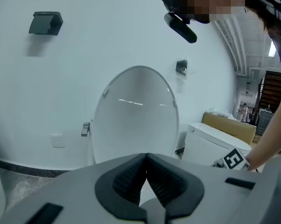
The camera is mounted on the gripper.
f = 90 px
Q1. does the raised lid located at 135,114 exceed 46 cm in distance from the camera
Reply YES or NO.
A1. NO.

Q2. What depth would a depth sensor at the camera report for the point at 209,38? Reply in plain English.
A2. The camera is 102.6 cm from the point at 209,38.

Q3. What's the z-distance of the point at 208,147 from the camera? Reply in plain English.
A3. 72.2 cm or so.

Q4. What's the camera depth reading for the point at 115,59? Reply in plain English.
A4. 53.9 cm, roughly.

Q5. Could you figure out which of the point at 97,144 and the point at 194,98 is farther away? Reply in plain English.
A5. The point at 194,98 is farther.

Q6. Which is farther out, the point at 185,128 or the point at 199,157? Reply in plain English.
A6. The point at 185,128 is further.

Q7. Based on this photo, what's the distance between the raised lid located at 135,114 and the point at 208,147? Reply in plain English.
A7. Just about 88.0 cm.

